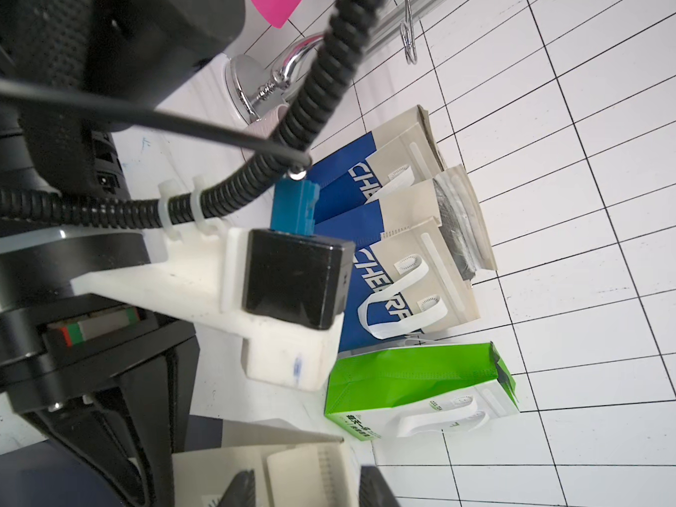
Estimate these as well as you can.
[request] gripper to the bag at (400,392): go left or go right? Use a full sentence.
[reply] Compared with the jaws, the bag at (400,392) is off to the right.
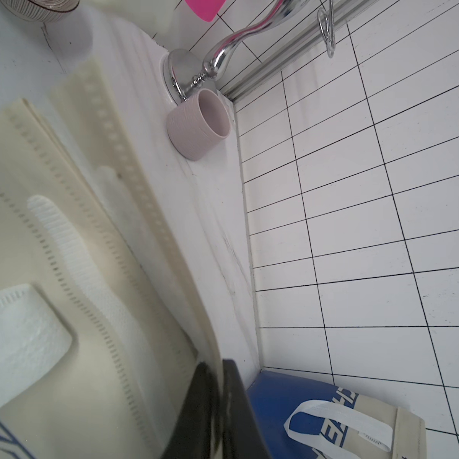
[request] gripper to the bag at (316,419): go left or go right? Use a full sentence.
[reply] Compared with the jaws, the bag at (316,419) is off to the right.
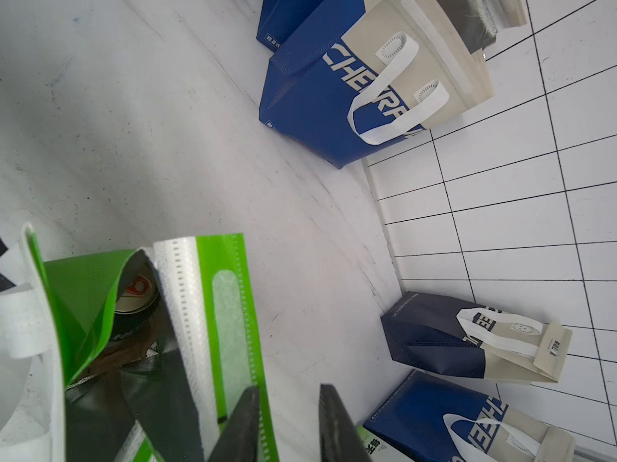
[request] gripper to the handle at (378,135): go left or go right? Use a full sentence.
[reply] Compared with the jaws, the handle at (378,135) is off to the right.
